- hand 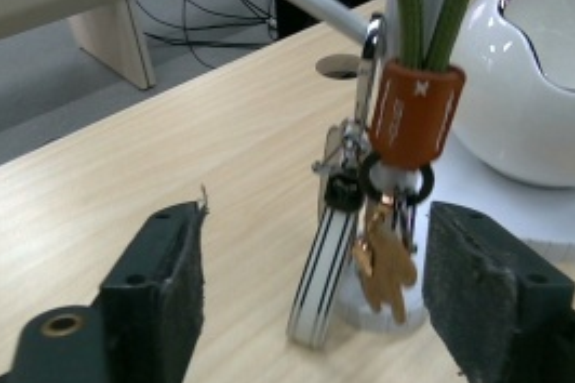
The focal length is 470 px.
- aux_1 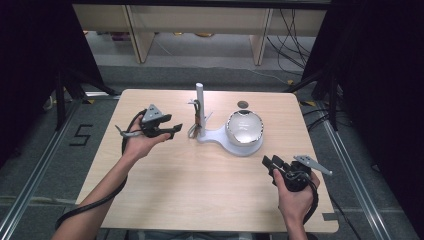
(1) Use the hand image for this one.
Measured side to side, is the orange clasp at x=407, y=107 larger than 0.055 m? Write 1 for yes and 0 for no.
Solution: 0
